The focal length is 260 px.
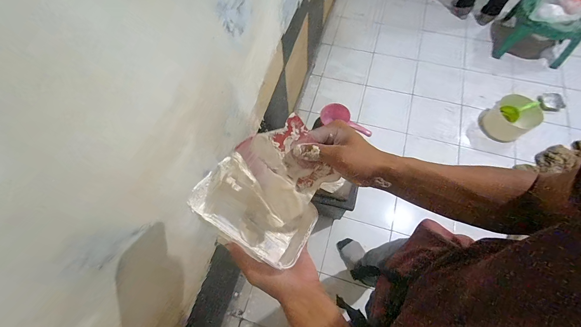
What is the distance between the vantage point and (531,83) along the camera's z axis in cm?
156.5

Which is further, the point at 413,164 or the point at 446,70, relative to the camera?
the point at 446,70

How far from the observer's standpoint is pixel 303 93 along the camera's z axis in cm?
153.6

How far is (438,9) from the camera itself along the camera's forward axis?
5.487ft

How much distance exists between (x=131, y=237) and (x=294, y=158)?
0.36 meters

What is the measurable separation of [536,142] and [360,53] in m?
1.10

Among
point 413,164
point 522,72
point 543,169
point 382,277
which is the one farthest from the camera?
point 522,72

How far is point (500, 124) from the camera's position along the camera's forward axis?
1377 millimetres

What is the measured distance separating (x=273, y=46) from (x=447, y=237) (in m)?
0.78

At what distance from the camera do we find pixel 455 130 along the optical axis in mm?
1469

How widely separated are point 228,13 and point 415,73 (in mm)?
1502

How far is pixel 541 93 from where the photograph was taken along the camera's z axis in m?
1.53

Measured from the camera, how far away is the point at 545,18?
141.5 centimetres

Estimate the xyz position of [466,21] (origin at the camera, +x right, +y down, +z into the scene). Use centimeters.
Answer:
(114.8, -92.5, 169.1)

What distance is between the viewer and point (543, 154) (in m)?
1.35

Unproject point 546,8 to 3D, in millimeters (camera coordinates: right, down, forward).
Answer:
(1345, -812, 1362)

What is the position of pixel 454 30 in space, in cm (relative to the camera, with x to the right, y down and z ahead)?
(107.0, -86.2, 168.7)

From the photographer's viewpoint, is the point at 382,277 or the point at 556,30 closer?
the point at 382,277

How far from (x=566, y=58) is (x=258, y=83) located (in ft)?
6.35

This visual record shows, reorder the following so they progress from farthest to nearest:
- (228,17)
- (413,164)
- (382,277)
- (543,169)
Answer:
(543,169)
(228,17)
(382,277)
(413,164)

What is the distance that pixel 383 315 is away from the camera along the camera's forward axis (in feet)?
1.32

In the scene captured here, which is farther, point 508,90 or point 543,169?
point 508,90

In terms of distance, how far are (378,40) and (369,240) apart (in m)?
1.23
